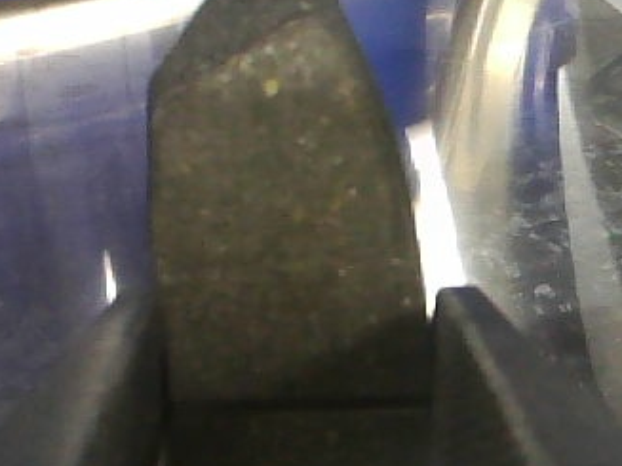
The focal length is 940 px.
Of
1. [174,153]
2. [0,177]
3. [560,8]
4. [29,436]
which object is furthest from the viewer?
[560,8]

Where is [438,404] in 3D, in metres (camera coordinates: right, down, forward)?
(0.015, 0.020, 0.116)

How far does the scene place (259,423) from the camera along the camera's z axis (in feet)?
0.382

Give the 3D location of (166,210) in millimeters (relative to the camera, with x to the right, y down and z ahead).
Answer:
(-17, -3, 108)

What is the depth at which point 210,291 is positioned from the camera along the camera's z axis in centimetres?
11.0

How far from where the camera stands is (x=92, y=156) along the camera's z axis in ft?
1.744

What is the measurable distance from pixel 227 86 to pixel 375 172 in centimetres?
2.0

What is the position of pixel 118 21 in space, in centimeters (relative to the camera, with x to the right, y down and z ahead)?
(-13.5, -14.7, 64.5)

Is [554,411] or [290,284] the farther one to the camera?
[290,284]

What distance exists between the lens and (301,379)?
0.379 ft

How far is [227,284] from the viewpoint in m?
0.110

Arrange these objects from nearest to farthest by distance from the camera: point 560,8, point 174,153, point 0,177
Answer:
point 174,153 < point 0,177 < point 560,8

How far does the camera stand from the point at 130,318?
10.7 centimetres

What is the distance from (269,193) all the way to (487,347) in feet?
0.096

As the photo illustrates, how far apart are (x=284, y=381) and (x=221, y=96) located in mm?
35

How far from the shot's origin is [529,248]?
53.5cm

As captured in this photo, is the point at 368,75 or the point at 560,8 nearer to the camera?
the point at 368,75

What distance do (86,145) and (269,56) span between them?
1.488ft

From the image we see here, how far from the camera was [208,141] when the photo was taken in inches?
4.16

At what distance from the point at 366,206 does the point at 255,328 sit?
1.9 centimetres

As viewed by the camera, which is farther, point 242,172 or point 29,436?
point 242,172

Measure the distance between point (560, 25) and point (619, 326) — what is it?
1.105 ft

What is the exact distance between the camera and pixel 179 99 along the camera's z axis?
4.11 inches
